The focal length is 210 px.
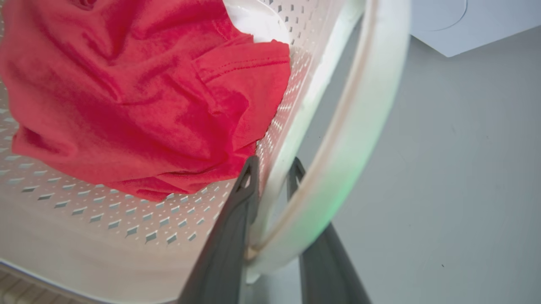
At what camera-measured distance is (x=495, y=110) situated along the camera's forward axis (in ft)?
1.211

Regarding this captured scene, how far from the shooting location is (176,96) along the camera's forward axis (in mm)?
185

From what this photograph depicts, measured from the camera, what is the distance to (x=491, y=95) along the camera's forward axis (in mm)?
367

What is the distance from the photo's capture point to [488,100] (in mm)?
368

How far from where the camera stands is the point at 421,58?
0.361 m

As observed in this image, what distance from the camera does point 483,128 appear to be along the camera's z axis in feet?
1.221

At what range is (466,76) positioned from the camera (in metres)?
0.365
